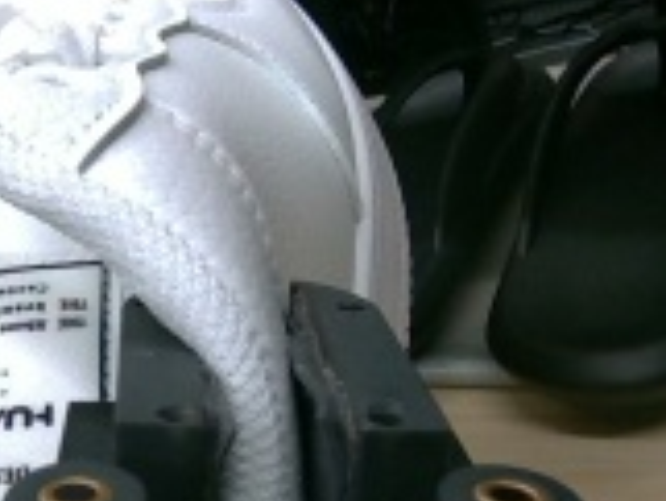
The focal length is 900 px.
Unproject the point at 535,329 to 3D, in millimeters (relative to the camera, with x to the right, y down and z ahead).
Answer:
(65, 26, 315)

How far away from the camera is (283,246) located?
14.0 cm

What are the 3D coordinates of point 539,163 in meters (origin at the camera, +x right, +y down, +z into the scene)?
(0.079, -0.034, 0.377)

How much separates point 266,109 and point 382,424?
8.1 centimetres

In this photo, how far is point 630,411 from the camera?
12.69 inches

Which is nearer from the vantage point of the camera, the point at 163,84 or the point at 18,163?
the point at 18,163

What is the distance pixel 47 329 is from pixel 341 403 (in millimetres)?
38

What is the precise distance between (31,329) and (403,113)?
0.446 m

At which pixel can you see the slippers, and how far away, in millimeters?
(659, 213), 354 millimeters

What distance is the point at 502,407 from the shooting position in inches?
13.40

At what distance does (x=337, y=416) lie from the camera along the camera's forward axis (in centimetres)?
8.1

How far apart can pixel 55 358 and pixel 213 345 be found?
2.1 centimetres

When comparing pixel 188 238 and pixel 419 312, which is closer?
pixel 188 238

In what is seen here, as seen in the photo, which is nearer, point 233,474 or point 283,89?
point 233,474

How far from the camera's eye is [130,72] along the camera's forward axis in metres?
0.126

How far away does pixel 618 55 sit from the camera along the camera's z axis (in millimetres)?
484

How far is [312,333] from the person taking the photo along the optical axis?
9.6 cm

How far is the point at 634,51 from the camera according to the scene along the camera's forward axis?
19.13 inches
